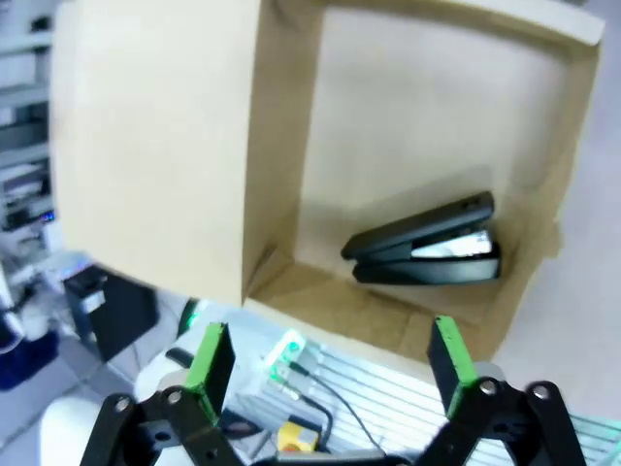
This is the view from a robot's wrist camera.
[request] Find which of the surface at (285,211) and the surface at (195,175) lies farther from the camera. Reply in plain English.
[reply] Depth comparison of the surface at (285,211) and the surface at (195,175): the farther is the surface at (285,211).
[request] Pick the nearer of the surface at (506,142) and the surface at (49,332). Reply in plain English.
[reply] Between the surface at (506,142) and the surface at (49,332), the one closer to the camera is the surface at (506,142).
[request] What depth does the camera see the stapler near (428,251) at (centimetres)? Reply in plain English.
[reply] The camera is separated from the stapler near (428,251) by 25 cm.
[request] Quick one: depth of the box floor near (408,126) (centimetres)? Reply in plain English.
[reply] The distance between the lens and the box floor near (408,126) is 24 cm.
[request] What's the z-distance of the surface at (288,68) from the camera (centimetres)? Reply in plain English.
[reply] The depth of the surface at (288,68) is 22 cm.
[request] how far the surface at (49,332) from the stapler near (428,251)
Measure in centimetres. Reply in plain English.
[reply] The surface at (49,332) and the stapler near (428,251) are 265 cm apart.
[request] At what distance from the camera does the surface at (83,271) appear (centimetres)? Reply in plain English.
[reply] The distance between the lens and the surface at (83,271) is 172 cm.
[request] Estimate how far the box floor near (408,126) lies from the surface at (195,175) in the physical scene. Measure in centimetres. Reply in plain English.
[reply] distance from the surface at (195,175) to the box floor near (408,126) is roughly 15 cm
